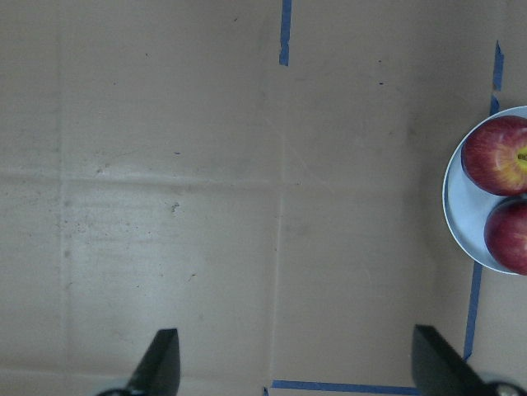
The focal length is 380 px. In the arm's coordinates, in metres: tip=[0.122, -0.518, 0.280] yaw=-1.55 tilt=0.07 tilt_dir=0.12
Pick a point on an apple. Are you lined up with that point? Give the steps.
Apple: pixel (495, 148)
Spot straight below the gripper: (279, 241)
Error right in the image ≈ 0.200 m
Error up in the image ≈ 0.093 m
Image right, in the arm's axes = (cos(yaw), sin(yaw)) = (cos(-1.55), sin(-1.55)) = (0.021, -1.000)
Image up, in the arm's axes = (-sin(yaw), cos(yaw)) = (1.000, 0.021)
Move = error right · image right + error up · image up = 0.200 · (0.021, -1.000) + 0.093 · (1.000, 0.021) = (0.097, -0.198) m
Target = tip + move = (0.122, -0.518) + (0.097, -0.198) = (0.219, -0.716) m
Distance to move = √(0.097² + (-0.198)²) = 0.220 m
Lined up (within 0.02 m)? 0.220 ≥ 0.02, so no
